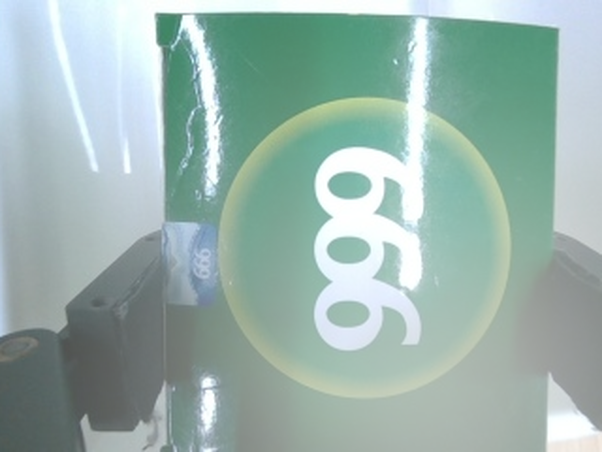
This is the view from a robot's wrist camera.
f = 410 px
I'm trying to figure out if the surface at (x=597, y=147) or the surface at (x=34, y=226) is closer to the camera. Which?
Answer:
the surface at (x=34, y=226)
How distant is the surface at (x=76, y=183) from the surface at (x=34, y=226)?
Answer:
2.9 centimetres
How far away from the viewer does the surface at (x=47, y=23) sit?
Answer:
20.5 centimetres
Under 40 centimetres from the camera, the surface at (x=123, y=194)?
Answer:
yes
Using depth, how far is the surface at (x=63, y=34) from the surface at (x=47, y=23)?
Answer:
0.8 centimetres
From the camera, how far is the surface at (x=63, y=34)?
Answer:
20.6 centimetres
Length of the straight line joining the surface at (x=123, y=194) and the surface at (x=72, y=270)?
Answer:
4.6 centimetres
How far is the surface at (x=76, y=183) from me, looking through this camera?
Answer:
20.9 centimetres
